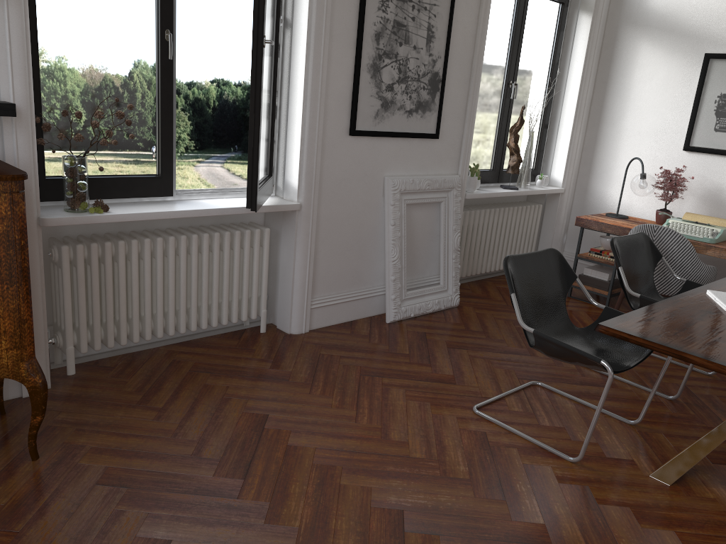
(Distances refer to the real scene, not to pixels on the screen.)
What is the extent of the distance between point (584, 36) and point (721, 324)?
12.8 ft

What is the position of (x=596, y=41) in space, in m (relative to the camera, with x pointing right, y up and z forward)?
(2.17, 2.27, 5.85)

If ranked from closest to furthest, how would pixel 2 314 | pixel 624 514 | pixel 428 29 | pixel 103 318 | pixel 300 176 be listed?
pixel 2 314 → pixel 624 514 → pixel 103 318 → pixel 300 176 → pixel 428 29

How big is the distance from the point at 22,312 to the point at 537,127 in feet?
16.6

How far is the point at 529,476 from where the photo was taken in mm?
2869

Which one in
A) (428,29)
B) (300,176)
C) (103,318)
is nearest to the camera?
(103,318)

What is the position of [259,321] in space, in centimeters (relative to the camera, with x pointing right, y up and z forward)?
(-75, -26, 453)

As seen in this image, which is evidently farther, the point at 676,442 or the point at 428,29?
the point at 428,29

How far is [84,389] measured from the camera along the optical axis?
3.27 metres

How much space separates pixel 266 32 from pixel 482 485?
2.58 m

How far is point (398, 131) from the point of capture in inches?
174

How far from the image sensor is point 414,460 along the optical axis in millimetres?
2915

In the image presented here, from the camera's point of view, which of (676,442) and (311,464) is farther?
(676,442)

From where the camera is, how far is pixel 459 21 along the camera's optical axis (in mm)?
4571

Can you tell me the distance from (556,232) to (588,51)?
5.66 feet

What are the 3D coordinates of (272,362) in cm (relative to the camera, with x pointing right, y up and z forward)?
(-55, -47, 381)

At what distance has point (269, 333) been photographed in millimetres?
4261

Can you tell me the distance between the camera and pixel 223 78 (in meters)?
7.06

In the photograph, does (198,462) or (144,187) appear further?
(144,187)

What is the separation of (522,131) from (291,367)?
139 inches

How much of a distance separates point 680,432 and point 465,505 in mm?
1530

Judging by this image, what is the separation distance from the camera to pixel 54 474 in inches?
101

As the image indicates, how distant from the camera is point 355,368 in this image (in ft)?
12.6
